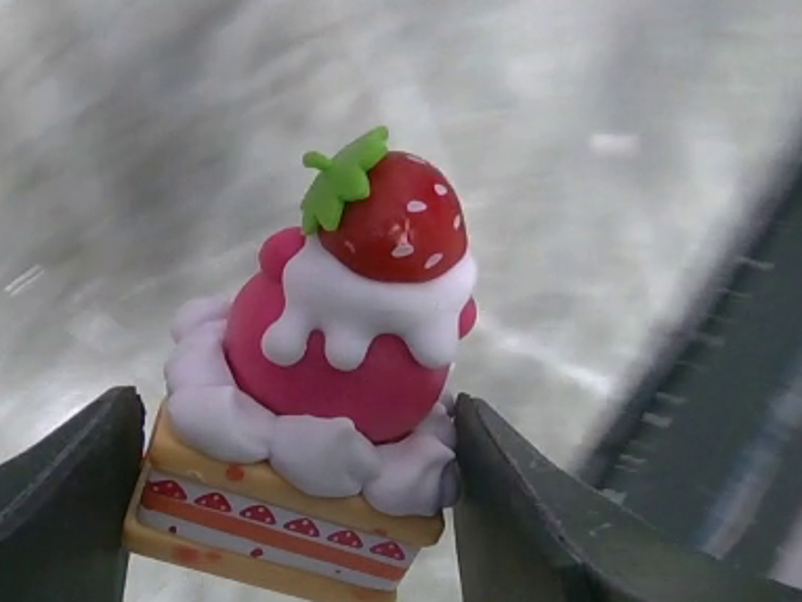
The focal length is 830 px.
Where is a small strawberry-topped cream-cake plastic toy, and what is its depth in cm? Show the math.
Position in the image: (299, 477)
Edges: (271, 589), (381, 128)
Size in the image = √((381 - 271)² + (589 - 128)²) = 474 px
Physical size ≈ 7.4 cm
Depth = focal length · physical size / size in the image = 830 · 7.4 / 474 = 13.0 cm
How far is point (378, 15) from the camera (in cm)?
26.7
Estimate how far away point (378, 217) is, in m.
0.112
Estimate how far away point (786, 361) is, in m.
0.373
